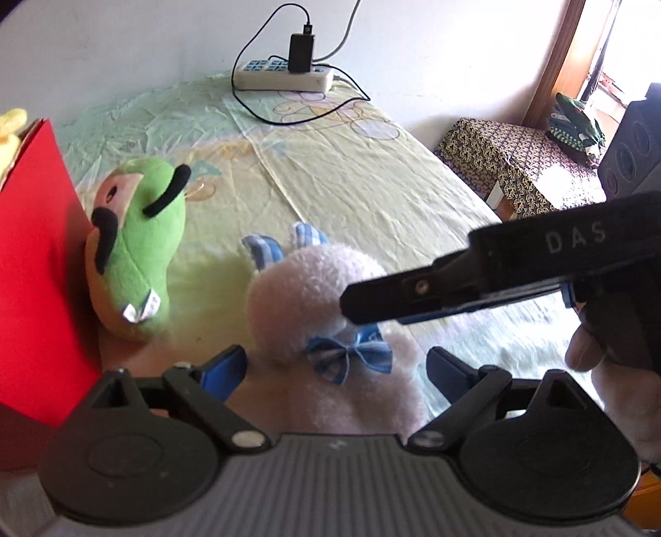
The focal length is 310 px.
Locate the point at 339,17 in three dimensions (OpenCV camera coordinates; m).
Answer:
(-0.003, -0.548, 0.487)

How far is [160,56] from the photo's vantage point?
0.393 m

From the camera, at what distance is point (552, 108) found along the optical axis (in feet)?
2.923

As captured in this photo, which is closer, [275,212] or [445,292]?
[445,292]

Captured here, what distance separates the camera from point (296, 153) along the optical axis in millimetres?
322

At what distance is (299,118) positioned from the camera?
37.7cm

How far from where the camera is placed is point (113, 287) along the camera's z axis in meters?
0.136

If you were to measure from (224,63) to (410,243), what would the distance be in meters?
0.536

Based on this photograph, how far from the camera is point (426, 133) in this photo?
87.1 centimetres

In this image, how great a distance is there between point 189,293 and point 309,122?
284mm

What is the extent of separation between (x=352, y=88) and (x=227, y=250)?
1.357 ft

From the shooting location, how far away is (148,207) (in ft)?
0.520

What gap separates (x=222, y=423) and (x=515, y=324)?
9.17 inches

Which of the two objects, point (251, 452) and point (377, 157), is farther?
point (377, 157)

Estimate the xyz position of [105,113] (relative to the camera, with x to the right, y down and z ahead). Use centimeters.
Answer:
(-42.4, -28.9, 37.2)

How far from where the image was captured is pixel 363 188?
0.297m

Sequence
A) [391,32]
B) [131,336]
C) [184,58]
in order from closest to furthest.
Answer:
[131,336]
[184,58]
[391,32]

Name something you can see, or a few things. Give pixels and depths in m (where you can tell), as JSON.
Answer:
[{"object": "patterned covered bench", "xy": [520, 161], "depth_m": 0.706}, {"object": "red box", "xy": [37, 268]}, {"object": "pale yellow-green sheet", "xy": [372, 186], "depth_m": 0.301}, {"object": "white plush rabbit", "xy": [305, 296], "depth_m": 0.130}, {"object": "dark speaker", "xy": [631, 153]}, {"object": "green plush frog", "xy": [136, 248], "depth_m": 0.150}]
